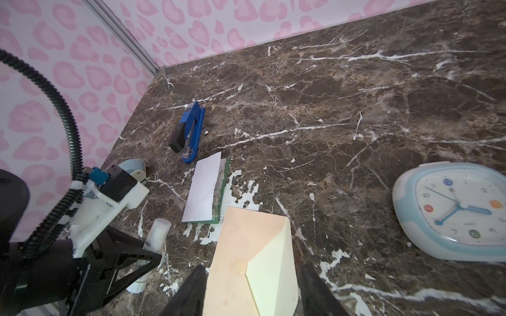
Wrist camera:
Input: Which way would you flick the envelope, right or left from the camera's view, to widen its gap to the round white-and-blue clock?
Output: left
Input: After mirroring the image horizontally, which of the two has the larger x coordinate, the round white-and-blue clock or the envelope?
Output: the envelope
